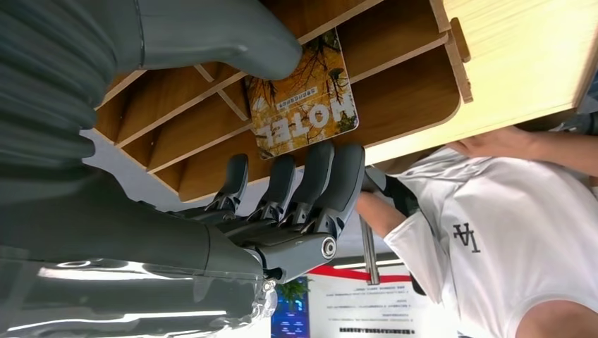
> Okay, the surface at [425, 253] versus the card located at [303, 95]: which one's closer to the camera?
I'd say the card located at [303, 95].
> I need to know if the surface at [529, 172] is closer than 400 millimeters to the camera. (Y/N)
N.
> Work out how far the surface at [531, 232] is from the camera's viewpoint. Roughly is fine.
Around 624 millimeters.
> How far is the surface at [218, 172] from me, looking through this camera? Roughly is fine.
190 millimeters, roughly.
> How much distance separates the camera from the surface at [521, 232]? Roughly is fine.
Somewhere near 633 millimeters.
